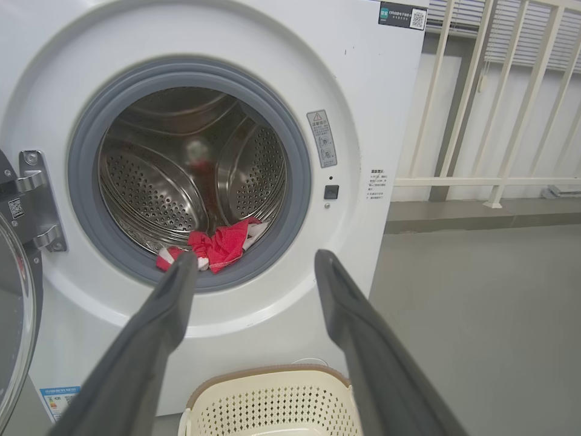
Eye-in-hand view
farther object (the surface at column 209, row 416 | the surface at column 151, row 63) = surface at column 209, row 416
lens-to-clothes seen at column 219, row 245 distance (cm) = 52.8
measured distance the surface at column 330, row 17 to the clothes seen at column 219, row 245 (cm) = 37.8
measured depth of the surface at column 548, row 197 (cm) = 203.4
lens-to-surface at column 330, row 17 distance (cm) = 37.0
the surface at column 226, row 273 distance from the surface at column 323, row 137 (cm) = 26.5
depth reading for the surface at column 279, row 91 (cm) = 40.1
